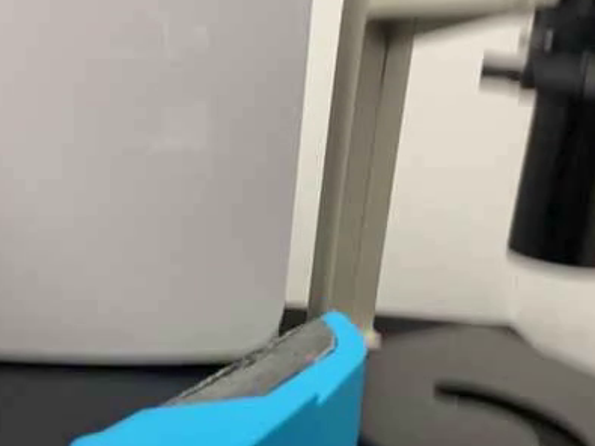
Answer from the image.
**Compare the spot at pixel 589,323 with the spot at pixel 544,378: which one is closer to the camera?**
The spot at pixel 544,378.

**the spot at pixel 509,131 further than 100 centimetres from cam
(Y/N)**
N.

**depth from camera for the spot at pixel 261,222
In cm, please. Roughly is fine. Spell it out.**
Thirty-seven centimetres.

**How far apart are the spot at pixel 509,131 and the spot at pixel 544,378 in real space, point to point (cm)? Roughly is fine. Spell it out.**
Thirty-five centimetres.

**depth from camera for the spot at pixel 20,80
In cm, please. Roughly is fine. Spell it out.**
Thirty-five centimetres.

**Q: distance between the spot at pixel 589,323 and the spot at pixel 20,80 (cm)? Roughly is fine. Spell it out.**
Fifty-eight centimetres.

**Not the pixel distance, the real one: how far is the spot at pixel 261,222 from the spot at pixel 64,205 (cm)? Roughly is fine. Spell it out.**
Eleven centimetres.

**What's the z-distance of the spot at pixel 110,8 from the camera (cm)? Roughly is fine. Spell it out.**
Thirty-four centimetres.

